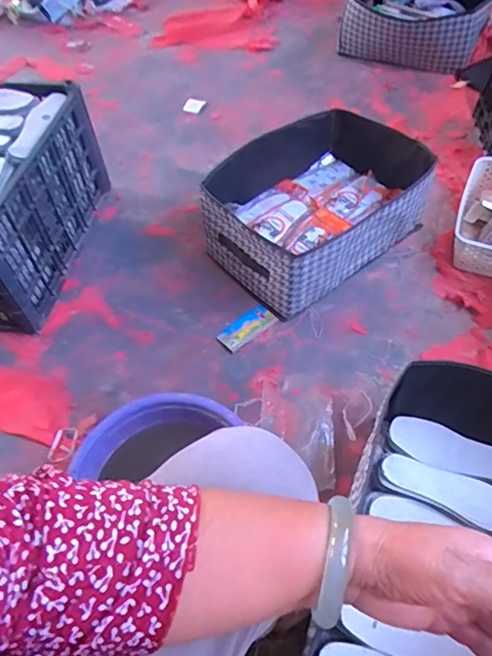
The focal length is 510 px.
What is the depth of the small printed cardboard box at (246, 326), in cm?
103.7
